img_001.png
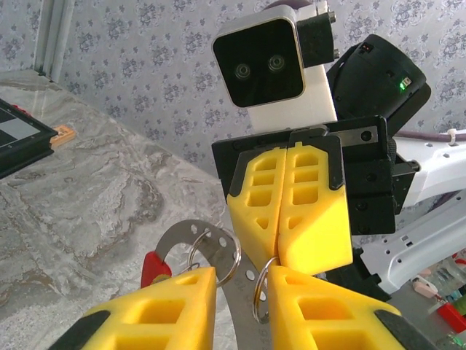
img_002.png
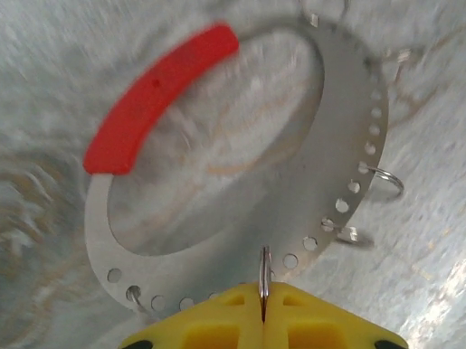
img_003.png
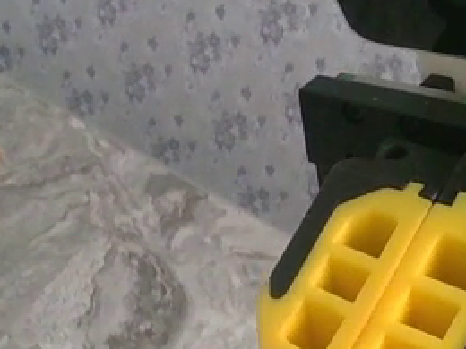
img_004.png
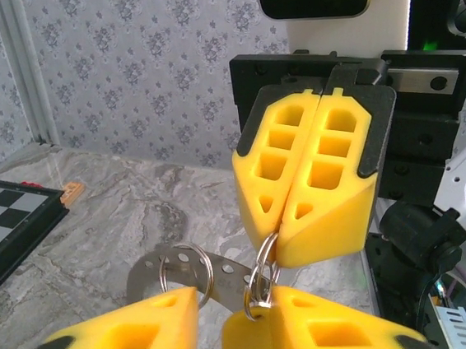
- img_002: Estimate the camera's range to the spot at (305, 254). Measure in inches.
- About 5.2 in
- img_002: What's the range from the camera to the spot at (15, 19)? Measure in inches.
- About 6.4 in
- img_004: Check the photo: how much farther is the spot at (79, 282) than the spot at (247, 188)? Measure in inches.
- About 12.7 in
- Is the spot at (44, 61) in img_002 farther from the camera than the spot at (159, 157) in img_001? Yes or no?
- No
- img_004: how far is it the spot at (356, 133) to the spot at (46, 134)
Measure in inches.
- About 34.0 in
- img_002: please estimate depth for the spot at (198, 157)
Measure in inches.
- About 5.7 in
